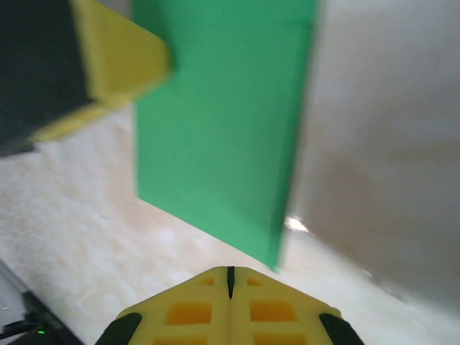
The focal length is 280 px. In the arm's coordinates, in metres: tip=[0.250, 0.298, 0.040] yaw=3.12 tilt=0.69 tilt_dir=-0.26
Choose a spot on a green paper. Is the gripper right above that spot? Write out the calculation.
Green paper: at (218, 127)
Where the gripper would land: (277, 245)
Gap right in the image ~ -0.029 m
Gap up in the image ~ 0.045 m
Image right, in the arm's axes = (cos(yaw), sin(yaw)) = (cos(3.12), sin(3.12)) = (-1.000, 0.022)
Image up, in the arm's axes = (-sin(yaw), cos(yaw)) = (-0.022, -1.000)
Move = gap right * image right + gap up * image up = -0.029 * (-1.000, 0.022) + 0.045 * (-0.022, -1.000) = (0.028, -0.046) m
New position = tip + move = (0.250, 0.298) + (0.028, -0.046) = (0.278, 0.252) m
Distance to move = sqrt(0.028**2 + (-0.046)**2) = 0.054 m
Lined up (within 0.02 m)? 0.054 >= 0.02, so no
